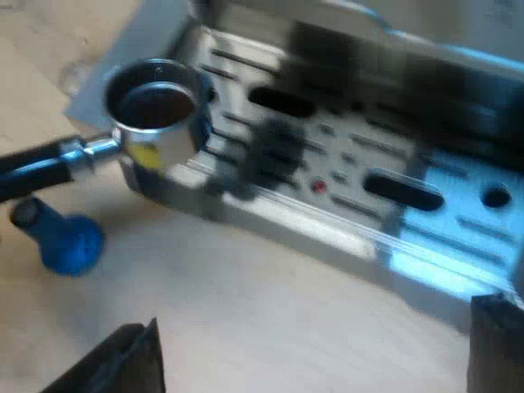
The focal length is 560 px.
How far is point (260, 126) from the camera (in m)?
0.408
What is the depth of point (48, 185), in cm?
33.1
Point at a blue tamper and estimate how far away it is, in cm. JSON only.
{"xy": [69, 241], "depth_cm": 42.7}
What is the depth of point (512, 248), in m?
0.346
